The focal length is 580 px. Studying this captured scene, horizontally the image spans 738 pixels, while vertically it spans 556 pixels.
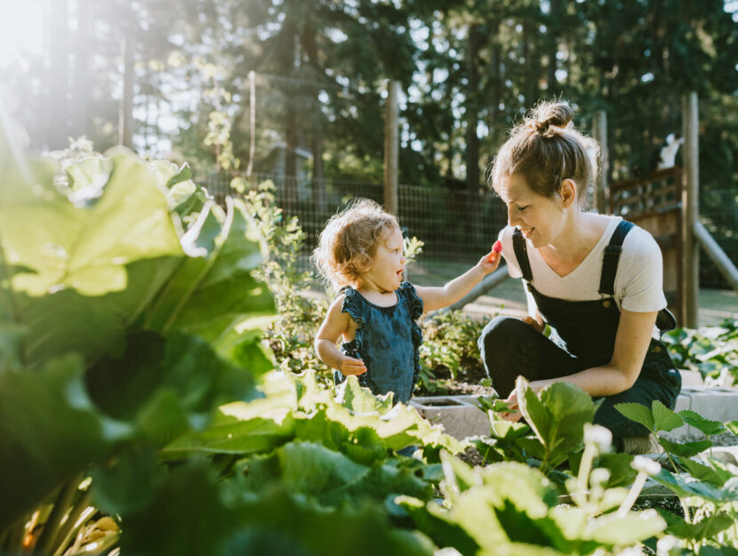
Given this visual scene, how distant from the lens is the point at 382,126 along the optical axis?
16.2 meters

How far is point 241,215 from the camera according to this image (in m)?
0.50

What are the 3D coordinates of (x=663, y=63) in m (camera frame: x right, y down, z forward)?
(10.36, -7.53, 20.28)

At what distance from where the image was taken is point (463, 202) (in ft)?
26.8

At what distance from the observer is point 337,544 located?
315 mm

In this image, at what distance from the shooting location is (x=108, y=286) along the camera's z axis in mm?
448

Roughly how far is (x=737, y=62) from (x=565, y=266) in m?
22.6

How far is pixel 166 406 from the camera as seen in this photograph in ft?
1.15

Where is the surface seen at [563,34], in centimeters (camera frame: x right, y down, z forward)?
(722, -905, 2145)

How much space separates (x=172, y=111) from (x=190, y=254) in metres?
21.0

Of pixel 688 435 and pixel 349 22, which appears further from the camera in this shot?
pixel 349 22

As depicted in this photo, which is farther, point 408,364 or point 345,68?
point 345,68

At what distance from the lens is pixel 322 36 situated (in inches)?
674

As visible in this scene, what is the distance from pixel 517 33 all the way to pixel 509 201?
78.5 feet

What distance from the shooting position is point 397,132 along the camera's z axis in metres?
5.33

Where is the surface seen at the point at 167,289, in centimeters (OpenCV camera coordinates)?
(-17, 1, 47)

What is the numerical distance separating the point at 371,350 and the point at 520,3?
20.8 meters

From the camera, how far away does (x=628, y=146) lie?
21.6 meters

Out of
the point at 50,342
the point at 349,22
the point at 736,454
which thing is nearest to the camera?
the point at 50,342

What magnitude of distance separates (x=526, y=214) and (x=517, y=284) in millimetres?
11872

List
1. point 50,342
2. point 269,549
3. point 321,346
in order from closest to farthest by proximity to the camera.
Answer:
point 269,549
point 50,342
point 321,346

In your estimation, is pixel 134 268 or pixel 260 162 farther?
pixel 260 162

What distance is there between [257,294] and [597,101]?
20531 mm
